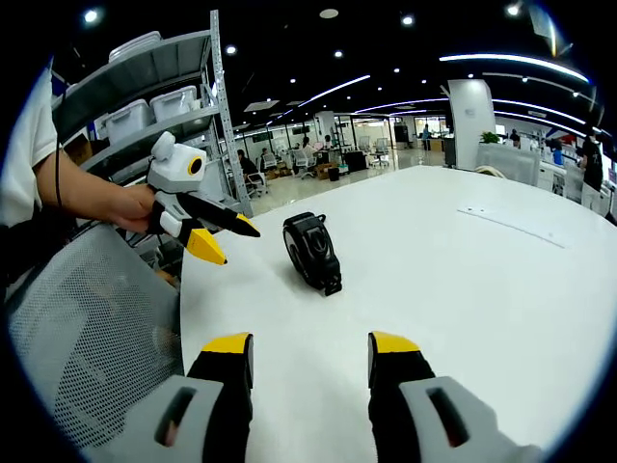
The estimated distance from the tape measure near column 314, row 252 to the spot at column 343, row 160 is 457 cm.
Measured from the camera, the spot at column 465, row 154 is 349 cm away.
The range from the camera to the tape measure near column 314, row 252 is 24 cm.
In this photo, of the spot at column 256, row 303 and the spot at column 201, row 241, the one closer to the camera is the spot at column 201, row 241.
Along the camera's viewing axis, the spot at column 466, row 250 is 26 cm out.
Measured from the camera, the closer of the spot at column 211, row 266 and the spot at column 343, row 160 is the spot at column 211, row 266.
